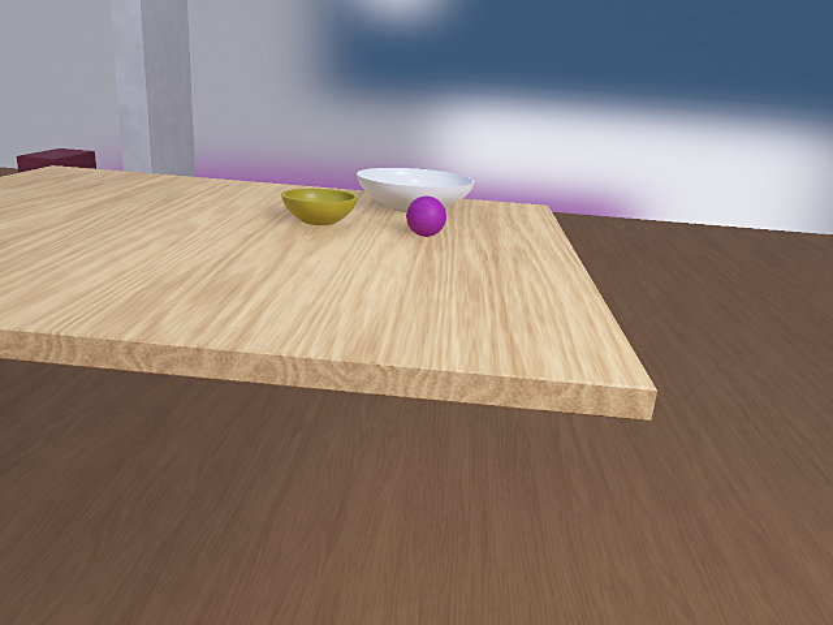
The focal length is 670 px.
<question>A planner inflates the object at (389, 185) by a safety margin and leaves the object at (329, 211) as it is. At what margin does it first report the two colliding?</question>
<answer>52 mm.</answer>
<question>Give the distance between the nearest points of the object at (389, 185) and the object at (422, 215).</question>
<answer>74 mm.</answer>
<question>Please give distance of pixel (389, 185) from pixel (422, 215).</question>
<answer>144 mm.</answer>
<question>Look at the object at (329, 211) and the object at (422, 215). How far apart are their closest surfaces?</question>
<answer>80 mm.</answer>
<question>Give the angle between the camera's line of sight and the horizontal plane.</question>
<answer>20°.</answer>
